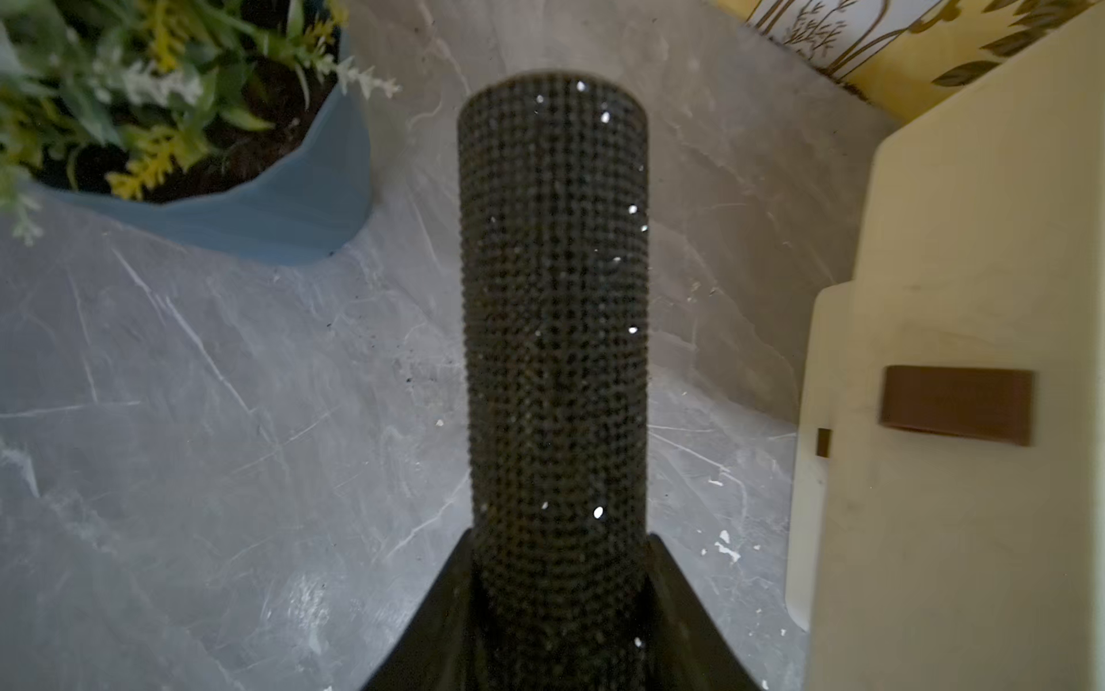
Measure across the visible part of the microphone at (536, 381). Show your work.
Physical size ~ 3.3 cm
Edges: (466, 382), (647, 380)
Size in pixels = sqrt((647 - 466)**2 + (382 - 380)**2) = 181 px
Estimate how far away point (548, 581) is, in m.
0.064
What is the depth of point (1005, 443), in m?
0.113
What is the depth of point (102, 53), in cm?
10.6
